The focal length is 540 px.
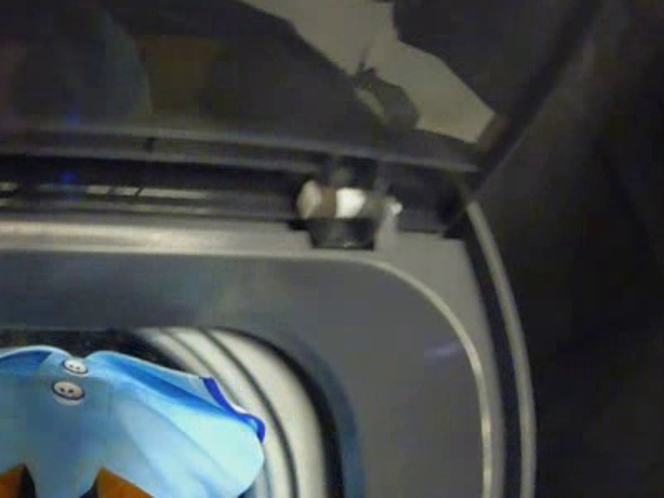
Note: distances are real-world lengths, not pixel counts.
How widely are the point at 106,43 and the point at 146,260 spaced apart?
0.080 m

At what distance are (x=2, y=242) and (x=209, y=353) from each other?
11.1 centimetres

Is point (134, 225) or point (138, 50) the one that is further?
point (134, 225)

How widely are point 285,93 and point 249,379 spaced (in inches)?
5.40

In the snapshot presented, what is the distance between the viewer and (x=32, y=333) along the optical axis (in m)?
0.187

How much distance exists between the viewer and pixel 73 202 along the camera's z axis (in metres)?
0.163

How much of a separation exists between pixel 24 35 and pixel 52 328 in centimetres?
13.1

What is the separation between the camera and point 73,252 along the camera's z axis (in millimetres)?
153

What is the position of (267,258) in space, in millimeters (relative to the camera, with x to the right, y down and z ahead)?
(-23, 4, 189)

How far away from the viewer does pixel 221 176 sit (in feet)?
0.624

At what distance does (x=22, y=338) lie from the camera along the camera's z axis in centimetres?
18.6

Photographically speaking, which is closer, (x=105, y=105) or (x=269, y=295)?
(x=105, y=105)

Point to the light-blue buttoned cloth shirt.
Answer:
(62, 432)

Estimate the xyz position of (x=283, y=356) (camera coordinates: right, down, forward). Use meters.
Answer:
(-0.020, 0.056, 0.247)

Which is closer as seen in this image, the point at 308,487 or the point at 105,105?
the point at 105,105

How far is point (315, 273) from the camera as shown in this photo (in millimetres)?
206

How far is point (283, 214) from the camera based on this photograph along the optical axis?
0.203 meters

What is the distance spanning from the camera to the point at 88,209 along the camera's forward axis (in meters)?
0.165
